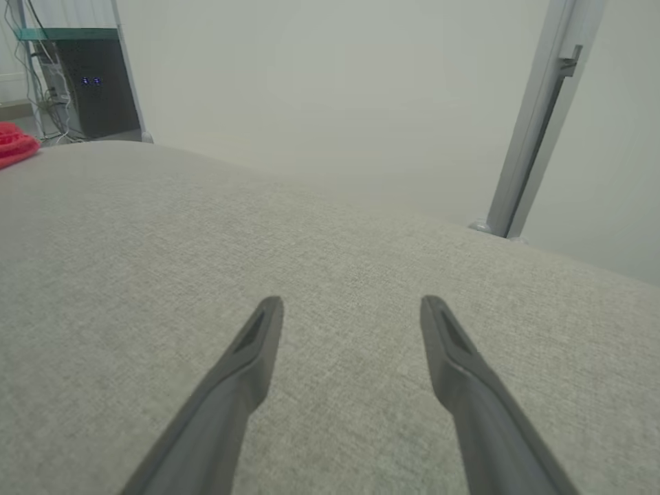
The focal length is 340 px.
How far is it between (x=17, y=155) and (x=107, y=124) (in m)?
1.80

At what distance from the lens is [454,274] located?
19.9 cm

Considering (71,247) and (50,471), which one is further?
(71,247)

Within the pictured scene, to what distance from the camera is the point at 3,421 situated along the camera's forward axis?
0.357 feet

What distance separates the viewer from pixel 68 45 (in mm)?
1610

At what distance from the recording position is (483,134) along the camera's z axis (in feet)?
1.73

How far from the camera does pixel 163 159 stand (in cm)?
40.8

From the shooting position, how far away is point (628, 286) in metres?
0.21

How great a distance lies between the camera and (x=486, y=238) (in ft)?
0.83

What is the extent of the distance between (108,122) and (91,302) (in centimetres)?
213.3

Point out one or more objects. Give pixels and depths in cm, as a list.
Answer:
- grey post (537, 117): 48.1 cm

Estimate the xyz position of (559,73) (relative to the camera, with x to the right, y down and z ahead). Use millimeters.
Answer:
(305, -231, 446)

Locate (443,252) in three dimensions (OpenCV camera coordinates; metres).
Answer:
(0.076, 0.004, 0.225)

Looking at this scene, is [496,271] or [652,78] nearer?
[496,271]

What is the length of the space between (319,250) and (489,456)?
0.543ft

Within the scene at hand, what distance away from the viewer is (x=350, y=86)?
624mm

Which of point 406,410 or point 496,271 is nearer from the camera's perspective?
point 406,410

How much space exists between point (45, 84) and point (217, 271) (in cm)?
212.8
